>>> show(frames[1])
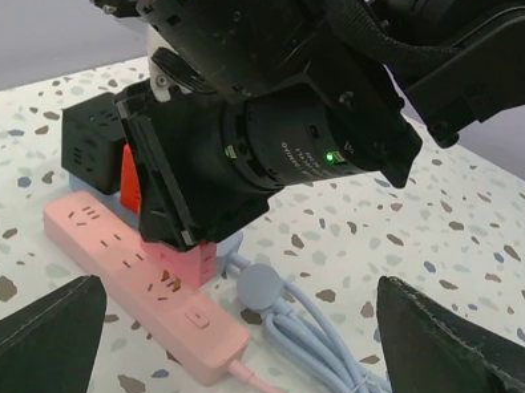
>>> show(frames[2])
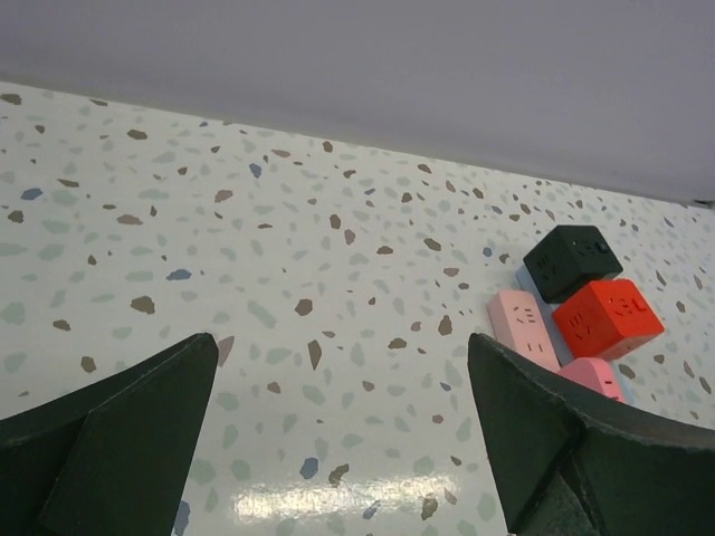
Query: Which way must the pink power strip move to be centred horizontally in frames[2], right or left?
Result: left
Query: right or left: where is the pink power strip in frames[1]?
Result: left
